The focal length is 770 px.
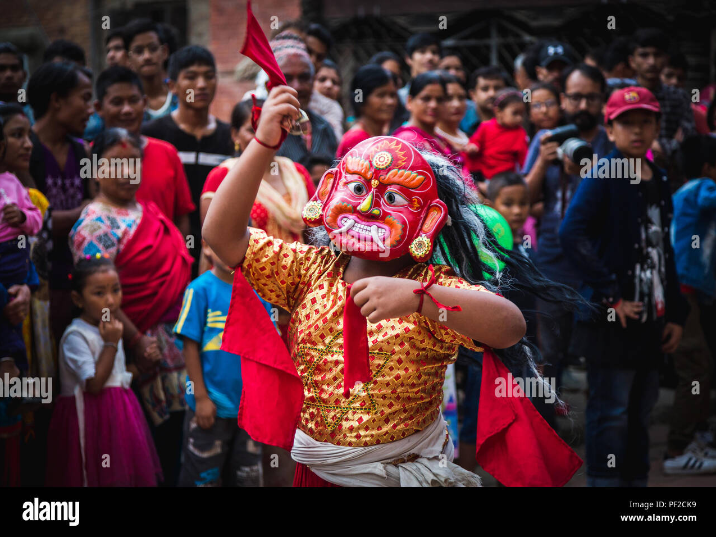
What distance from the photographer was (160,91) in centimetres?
550

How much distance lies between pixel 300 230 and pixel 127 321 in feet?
3.30

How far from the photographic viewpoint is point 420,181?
7.53 feet

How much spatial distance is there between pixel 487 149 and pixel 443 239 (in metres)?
3.34

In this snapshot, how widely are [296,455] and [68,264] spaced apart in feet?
7.40

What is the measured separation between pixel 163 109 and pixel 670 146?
12.4 feet

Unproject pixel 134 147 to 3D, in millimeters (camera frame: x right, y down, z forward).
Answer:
(-1187, -643, 4104)

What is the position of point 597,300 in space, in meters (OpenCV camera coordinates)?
(1.23, 0.16, 3.96)

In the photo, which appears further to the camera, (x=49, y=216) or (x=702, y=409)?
(x=702, y=409)

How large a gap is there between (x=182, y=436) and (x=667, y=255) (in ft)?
9.08

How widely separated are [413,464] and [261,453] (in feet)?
5.24

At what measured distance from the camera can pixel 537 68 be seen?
6.77 m

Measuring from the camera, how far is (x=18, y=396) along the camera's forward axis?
341cm

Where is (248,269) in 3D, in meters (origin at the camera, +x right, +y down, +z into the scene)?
(-0.33, 0.00, 2.33)

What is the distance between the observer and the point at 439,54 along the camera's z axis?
6.85m

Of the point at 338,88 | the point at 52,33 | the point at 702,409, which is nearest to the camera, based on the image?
the point at 702,409

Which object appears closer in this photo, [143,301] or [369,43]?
[143,301]

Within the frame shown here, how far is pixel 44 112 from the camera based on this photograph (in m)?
4.31

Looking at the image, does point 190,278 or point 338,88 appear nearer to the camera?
point 190,278

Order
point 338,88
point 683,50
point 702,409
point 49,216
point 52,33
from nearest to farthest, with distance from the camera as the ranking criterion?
point 49,216 → point 702,409 → point 338,88 → point 683,50 → point 52,33

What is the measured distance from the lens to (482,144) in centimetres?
576

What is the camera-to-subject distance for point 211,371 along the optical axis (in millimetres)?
3624

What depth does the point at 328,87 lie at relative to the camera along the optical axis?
606 centimetres
